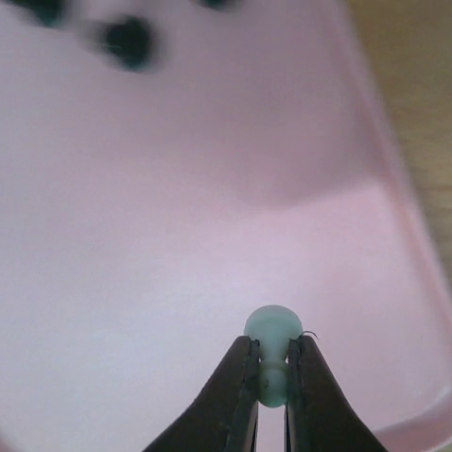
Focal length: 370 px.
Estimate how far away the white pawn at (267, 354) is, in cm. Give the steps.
Actual size ≈ 2.3 cm
Endpoints: (259, 394), (279, 305)
Size in pixels = √((279 − 259)² + (394 − 305)²) = 91 px
Depth = focal length × actual size ÷ size in pixels = 370 × 2.3 ÷ 91 = 9.4 cm
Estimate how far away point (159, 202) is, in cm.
13.3
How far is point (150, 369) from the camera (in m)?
0.161
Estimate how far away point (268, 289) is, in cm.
14.5
